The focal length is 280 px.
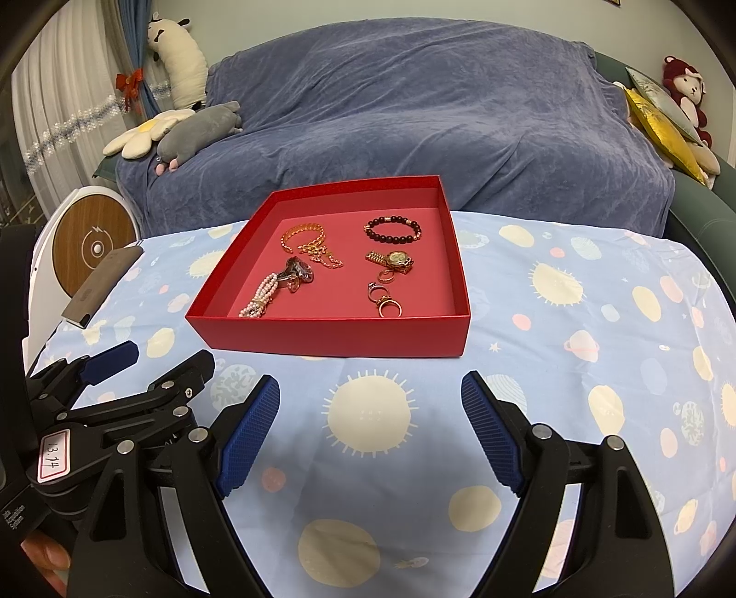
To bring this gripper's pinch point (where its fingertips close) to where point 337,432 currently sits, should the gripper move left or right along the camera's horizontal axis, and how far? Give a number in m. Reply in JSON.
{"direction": "left", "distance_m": 0.023}

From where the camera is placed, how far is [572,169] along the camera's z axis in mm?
595

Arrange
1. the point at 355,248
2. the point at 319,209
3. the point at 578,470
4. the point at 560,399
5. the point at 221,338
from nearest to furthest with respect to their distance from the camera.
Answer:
the point at 578,470 → the point at 560,399 → the point at 221,338 → the point at 355,248 → the point at 319,209

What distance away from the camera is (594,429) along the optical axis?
0.478 ft

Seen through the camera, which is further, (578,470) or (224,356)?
(224,356)

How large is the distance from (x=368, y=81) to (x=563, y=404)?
3.858 ft

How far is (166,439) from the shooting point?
77 mm

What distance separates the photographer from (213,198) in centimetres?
84.2

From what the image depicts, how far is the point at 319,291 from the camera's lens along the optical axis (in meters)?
0.29

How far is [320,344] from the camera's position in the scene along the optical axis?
0.22m

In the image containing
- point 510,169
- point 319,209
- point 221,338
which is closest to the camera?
point 221,338

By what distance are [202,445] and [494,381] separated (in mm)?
197

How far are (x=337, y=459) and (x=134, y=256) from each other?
535 millimetres

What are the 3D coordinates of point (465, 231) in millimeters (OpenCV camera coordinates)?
(120, -83, 328)

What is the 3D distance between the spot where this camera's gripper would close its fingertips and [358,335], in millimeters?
74

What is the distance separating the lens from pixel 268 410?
0.10 metres

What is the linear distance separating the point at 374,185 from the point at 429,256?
0.13 m

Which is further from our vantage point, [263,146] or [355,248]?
[263,146]

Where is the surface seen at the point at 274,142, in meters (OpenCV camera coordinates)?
(-0.316, -0.527, 0.814)

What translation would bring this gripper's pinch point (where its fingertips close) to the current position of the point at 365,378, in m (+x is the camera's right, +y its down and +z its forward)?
(-0.003, 0.025, 0.084)

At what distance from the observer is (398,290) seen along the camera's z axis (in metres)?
0.27

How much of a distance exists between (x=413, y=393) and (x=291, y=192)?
1.037 ft

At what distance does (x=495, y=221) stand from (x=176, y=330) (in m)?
0.42

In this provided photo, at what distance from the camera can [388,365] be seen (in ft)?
0.72

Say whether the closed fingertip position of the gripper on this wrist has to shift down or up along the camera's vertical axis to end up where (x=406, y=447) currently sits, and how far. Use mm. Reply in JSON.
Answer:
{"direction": "down", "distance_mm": 64}

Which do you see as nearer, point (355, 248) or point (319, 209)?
point (355, 248)

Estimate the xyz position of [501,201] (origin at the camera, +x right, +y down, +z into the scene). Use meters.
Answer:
(0.368, -0.269, 0.693)
